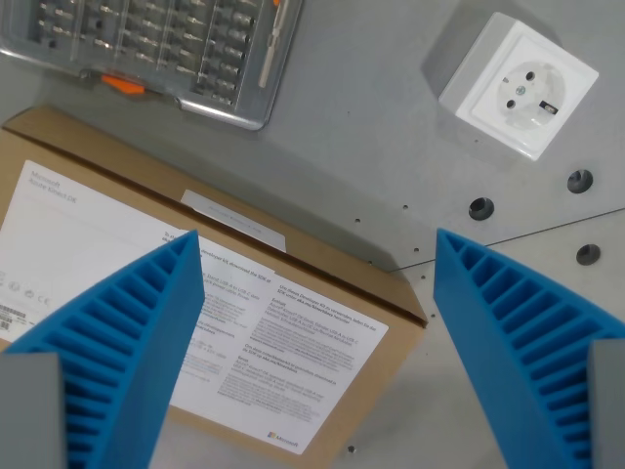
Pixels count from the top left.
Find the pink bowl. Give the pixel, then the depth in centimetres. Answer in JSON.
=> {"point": null, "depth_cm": null}
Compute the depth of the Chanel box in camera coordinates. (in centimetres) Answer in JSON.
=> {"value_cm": null}
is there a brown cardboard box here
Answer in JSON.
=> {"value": true}
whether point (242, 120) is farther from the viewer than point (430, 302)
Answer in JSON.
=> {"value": false}
